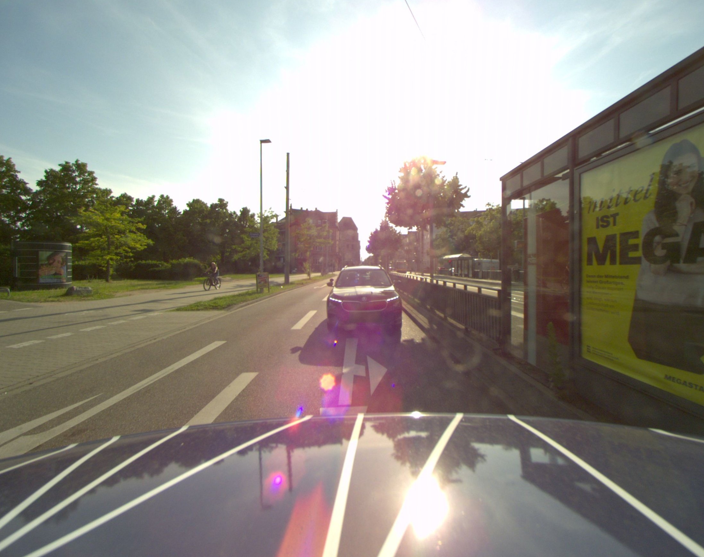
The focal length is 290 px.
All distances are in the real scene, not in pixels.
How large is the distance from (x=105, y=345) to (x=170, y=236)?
1733 inches

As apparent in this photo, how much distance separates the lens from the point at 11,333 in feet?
23.9

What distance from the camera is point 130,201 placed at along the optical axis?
38227 mm

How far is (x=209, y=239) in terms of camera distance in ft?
154

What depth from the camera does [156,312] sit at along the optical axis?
1057 cm

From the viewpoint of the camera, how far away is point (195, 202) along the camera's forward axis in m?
47.9

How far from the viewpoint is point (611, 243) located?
2284 millimetres

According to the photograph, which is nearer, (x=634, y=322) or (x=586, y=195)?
(x=634, y=322)

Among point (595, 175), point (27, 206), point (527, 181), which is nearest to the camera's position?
point (595, 175)

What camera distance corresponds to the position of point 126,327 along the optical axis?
26.9 ft

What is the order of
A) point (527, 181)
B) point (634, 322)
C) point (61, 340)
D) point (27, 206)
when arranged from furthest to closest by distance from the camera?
point (27, 206) > point (61, 340) > point (527, 181) > point (634, 322)

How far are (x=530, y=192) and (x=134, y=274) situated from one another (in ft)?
128

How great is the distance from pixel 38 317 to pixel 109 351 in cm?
529

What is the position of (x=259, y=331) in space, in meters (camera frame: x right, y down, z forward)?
(-2.41, 1.39, 7.84)

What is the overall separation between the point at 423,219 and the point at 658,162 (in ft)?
31.4

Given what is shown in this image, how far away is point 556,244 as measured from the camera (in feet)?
10.3

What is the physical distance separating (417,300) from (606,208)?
8350 mm

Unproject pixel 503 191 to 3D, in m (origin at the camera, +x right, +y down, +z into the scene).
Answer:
(2.12, -1.20, 3.97)

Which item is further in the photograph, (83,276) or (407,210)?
(83,276)

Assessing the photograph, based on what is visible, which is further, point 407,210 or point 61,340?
point 407,210

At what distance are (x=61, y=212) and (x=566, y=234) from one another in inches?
1822

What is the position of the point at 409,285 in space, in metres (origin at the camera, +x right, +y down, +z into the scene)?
(2.43, 0.27, 12.19)

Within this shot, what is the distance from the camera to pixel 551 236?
3.24 m
